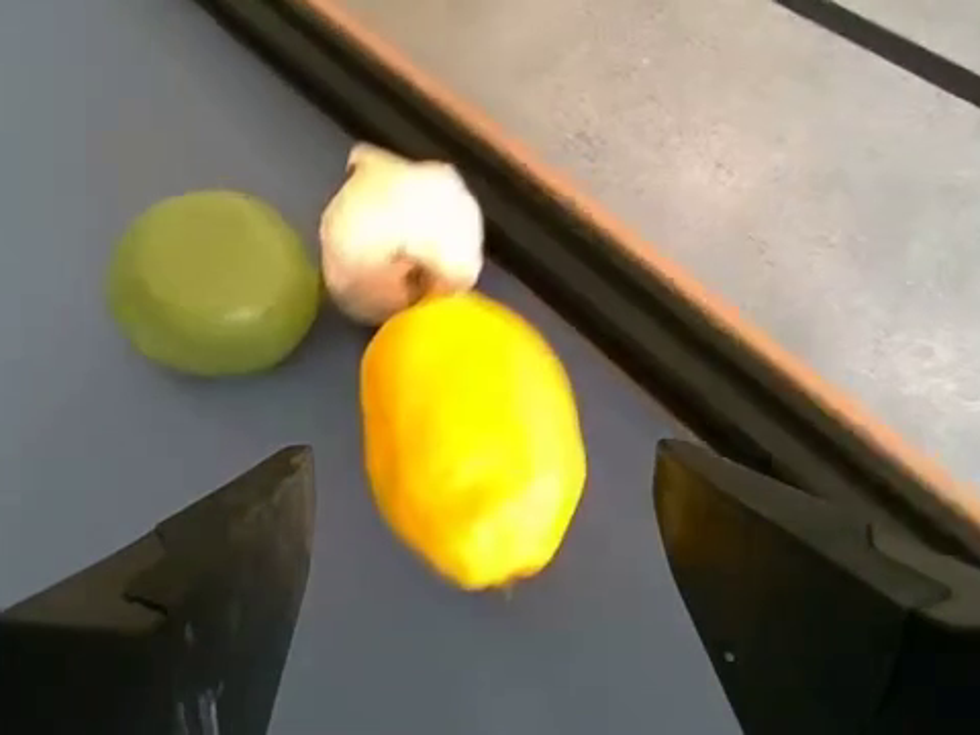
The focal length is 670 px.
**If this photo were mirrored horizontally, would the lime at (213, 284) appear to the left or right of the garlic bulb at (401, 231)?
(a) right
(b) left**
a

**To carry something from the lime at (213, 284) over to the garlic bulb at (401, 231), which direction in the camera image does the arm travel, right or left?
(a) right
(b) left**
a

